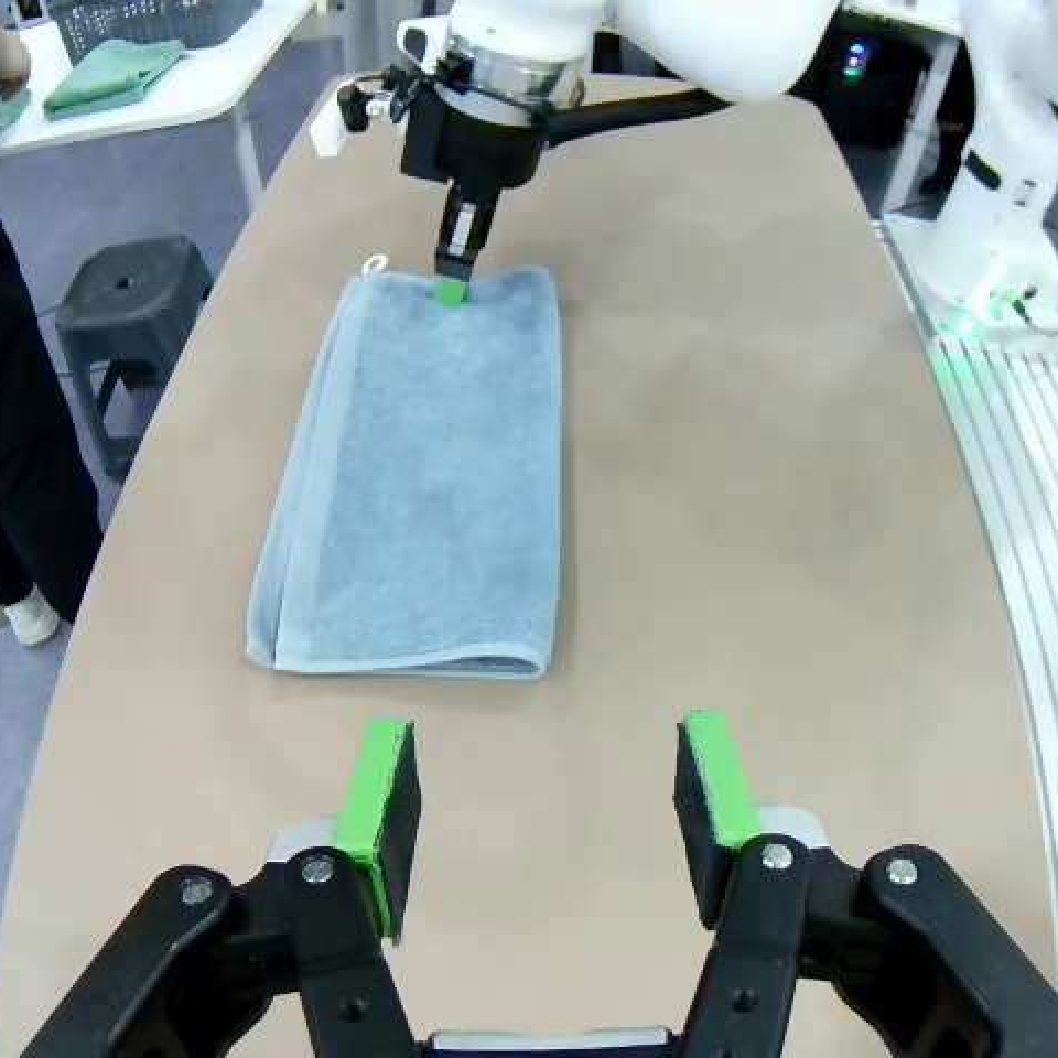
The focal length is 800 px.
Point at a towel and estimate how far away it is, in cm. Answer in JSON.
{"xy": [408, 560], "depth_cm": 47.6}
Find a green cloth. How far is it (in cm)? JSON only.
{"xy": [115, 76], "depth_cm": 83.4}
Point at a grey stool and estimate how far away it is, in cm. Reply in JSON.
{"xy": [135, 298], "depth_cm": 131.4}
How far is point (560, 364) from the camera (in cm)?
56.7
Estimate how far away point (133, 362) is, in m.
1.526
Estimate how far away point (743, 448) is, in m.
0.533
